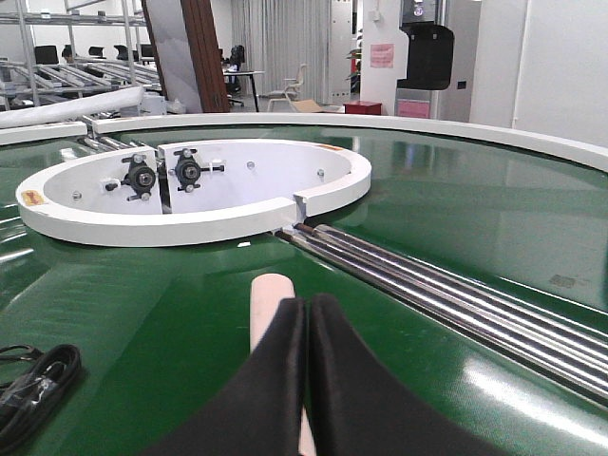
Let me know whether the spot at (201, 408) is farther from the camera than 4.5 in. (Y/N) N
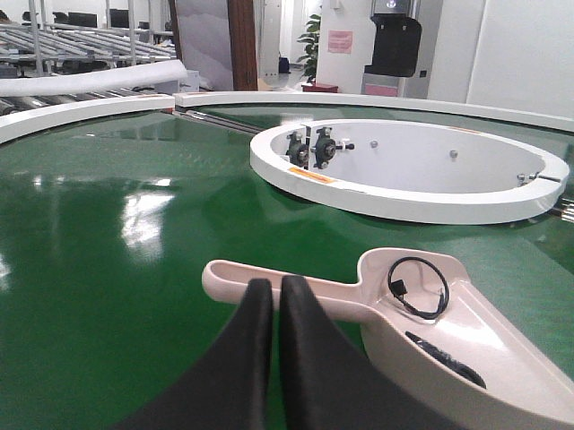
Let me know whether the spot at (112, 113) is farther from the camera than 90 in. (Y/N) N
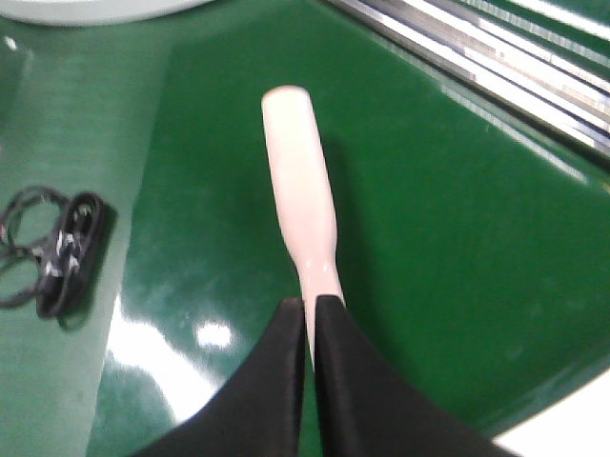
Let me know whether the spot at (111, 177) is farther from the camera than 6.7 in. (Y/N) Y
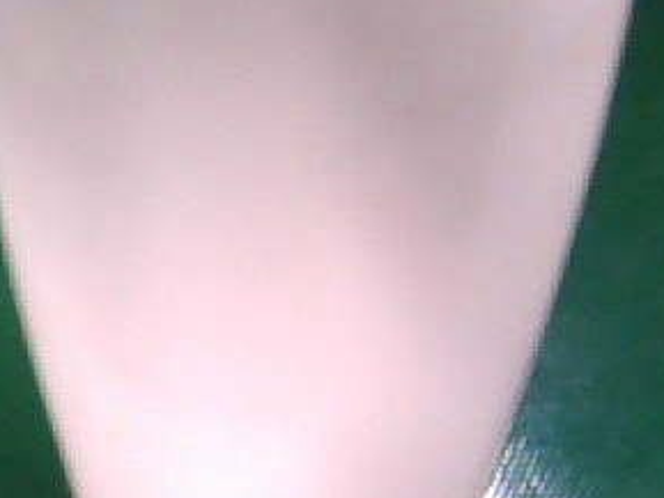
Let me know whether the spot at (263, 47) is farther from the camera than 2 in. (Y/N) Y
